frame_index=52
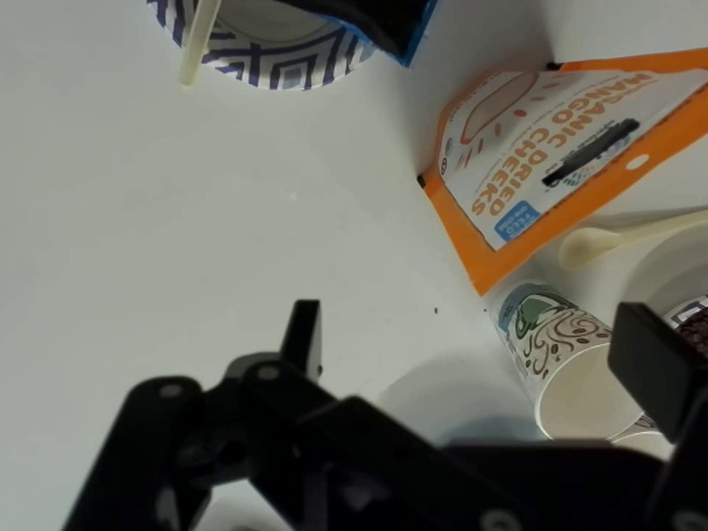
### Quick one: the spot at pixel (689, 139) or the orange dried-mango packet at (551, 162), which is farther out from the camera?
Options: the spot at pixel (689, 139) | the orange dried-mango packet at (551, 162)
the orange dried-mango packet at (551, 162)

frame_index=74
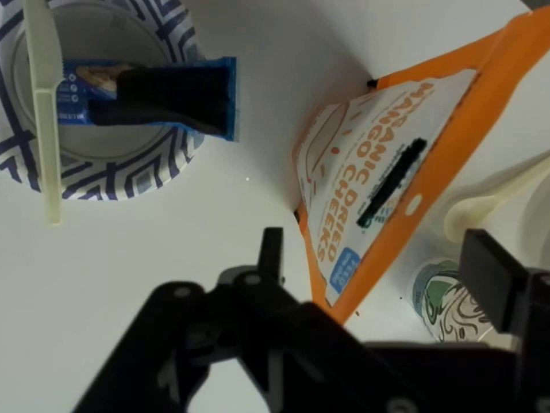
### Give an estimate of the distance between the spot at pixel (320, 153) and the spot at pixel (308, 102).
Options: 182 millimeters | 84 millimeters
84 millimeters

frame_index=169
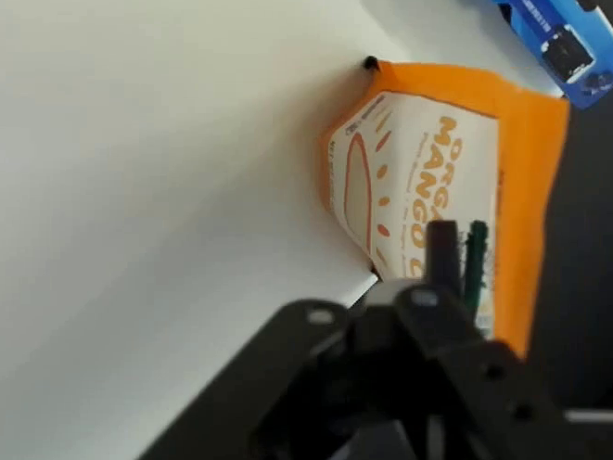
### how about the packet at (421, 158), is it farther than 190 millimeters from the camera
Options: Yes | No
Yes

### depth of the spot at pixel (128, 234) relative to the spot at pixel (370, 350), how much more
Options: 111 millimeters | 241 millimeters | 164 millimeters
241 millimeters

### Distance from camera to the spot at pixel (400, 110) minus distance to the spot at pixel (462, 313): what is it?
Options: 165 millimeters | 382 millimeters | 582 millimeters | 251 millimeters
165 millimeters

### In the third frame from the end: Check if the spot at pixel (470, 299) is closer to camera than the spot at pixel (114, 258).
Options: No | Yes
No

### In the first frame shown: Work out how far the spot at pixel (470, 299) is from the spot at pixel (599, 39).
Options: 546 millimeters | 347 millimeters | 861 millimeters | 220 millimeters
220 millimeters

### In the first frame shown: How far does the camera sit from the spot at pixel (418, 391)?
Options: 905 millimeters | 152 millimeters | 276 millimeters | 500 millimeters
500 millimeters

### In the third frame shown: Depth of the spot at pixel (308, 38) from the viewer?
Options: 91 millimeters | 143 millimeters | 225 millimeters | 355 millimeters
355 millimeters

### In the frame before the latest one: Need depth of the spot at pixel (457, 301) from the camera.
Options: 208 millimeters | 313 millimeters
313 millimeters

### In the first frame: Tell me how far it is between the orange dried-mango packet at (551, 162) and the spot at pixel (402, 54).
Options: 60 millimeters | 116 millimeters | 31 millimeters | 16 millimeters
116 millimeters

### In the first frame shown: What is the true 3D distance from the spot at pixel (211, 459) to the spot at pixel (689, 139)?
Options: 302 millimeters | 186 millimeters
186 millimeters

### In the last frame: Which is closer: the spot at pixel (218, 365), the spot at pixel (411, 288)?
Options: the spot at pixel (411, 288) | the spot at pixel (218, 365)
the spot at pixel (411, 288)

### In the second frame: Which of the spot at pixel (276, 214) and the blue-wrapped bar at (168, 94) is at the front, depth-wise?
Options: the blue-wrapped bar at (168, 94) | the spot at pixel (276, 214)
the blue-wrapped bar at (168, 94)

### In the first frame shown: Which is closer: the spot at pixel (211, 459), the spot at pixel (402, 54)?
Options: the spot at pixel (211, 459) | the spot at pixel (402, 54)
the spot at pixel (211, 459)

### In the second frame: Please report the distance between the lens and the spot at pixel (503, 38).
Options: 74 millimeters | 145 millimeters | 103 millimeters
145 millimeters

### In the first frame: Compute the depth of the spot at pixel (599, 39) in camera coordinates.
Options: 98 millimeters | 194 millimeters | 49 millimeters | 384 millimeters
384 millimeters

